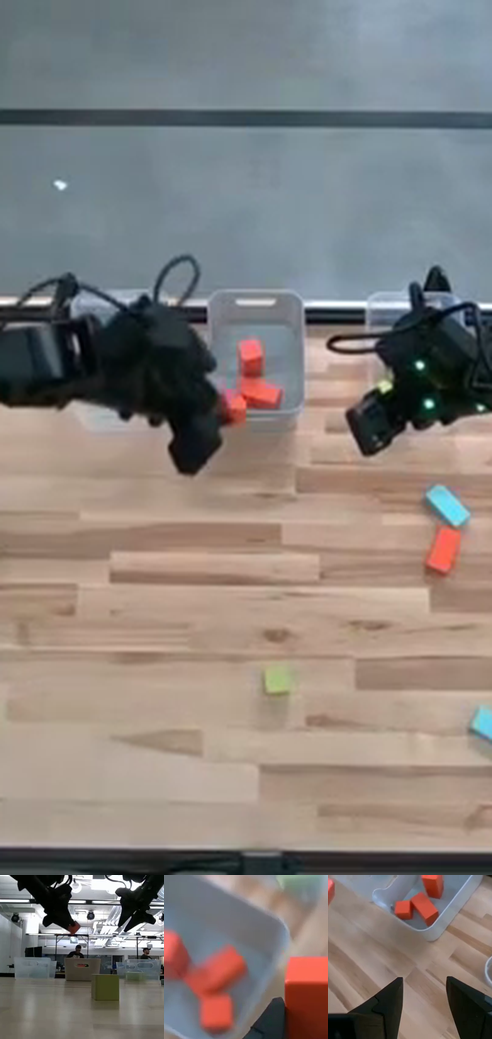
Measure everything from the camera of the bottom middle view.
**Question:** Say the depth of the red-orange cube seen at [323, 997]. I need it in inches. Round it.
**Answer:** Approx. 3 inches.

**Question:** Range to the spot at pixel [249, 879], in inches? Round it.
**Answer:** Approx. 15 inches.

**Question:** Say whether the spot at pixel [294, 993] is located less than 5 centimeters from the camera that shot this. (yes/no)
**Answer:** No.

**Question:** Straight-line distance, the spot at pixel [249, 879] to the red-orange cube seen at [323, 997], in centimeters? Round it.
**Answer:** Approx. 31 centimeters.

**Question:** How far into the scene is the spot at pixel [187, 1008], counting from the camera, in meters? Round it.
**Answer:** Approx. 0.29 meters.

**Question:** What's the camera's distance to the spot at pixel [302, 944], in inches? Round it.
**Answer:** Approx. 13 inches.

